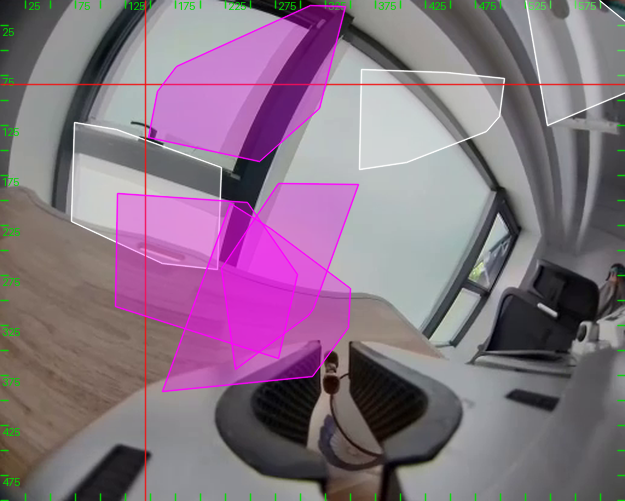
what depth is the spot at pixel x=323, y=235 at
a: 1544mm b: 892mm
b
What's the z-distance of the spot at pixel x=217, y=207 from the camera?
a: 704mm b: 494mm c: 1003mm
a
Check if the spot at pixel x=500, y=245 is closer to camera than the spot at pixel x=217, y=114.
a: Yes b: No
b
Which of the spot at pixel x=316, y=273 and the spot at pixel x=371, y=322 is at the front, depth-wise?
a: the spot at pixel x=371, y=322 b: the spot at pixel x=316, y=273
a
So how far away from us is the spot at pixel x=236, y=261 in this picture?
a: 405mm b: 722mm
b
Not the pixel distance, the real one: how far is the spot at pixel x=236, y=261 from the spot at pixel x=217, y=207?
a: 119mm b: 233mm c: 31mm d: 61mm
b
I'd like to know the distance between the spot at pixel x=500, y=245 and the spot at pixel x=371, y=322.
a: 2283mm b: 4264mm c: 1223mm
a
